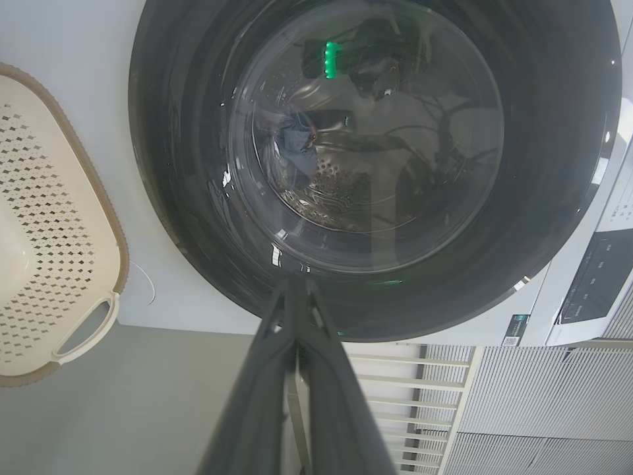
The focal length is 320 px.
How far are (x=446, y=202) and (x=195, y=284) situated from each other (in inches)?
14.28

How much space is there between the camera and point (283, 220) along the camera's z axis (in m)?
0.427

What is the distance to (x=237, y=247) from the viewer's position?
38.1 centimetres

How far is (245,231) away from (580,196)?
338 mm

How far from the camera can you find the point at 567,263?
388 mm

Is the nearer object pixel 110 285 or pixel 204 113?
pixel 204 113

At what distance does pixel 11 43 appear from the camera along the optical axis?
321 millimetres

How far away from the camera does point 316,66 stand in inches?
12.96

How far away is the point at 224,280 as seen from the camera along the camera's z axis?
15.55 inches

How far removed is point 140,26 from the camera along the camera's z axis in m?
0.276

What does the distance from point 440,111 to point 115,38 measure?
0.338 meters

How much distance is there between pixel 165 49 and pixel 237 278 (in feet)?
0.827

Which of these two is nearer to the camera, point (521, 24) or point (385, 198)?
point (521, 24)

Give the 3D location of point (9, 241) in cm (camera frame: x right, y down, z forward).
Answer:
(-40.9, 0.5, 40.3)

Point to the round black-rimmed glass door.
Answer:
(180, 198)

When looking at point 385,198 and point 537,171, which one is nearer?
point 537,171

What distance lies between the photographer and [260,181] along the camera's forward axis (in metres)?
0.402

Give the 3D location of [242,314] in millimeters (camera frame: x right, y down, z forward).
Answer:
(-114, 119, 502)
